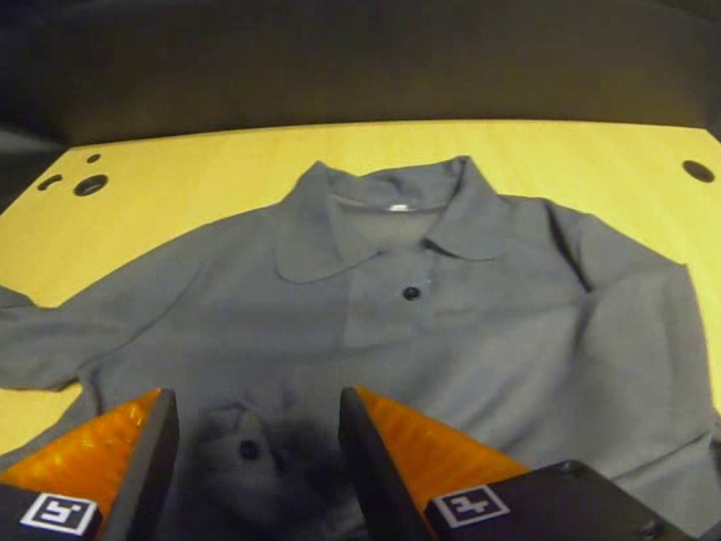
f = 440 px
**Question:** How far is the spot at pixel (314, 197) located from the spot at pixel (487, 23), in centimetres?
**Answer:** 30.6 cm

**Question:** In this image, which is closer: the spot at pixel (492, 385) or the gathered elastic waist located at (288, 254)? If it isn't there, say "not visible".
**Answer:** not visible

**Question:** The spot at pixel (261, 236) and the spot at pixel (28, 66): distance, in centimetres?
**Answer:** 41.9 cm

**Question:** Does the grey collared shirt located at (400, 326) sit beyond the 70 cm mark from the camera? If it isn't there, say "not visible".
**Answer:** no

